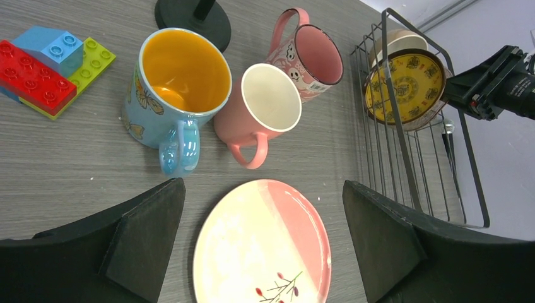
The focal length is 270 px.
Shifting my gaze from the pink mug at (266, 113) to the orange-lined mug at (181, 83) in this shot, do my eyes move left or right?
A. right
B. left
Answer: B
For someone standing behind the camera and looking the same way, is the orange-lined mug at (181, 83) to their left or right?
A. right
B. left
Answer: B
